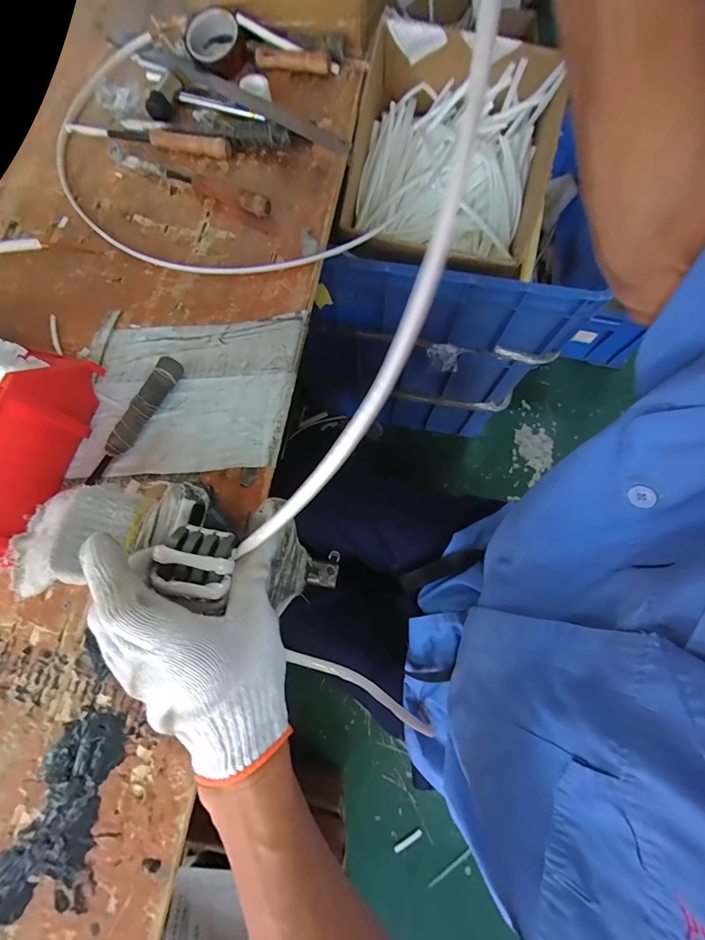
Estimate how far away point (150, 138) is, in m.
0.568
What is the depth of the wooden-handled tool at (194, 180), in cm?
55.0
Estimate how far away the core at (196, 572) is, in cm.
25.7
